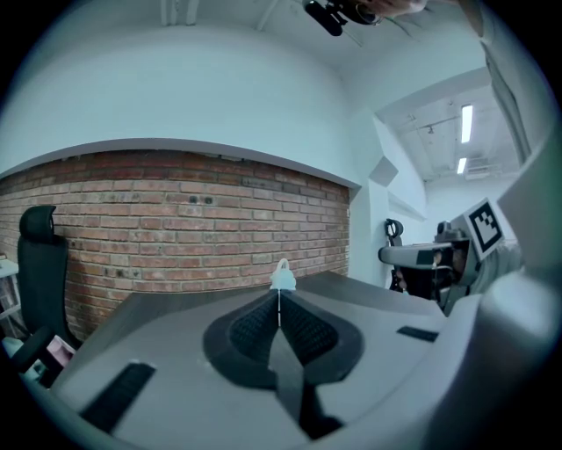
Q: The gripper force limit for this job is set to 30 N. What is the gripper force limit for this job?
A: 30 N.
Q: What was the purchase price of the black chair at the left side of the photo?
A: The photo cannot show that.
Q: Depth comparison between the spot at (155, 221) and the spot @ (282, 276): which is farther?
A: The spot at (155, 221).
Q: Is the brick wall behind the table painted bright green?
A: No, the brick wall is reddish-brown rather than bright green.
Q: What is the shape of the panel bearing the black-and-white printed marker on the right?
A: The panel is roughly square.
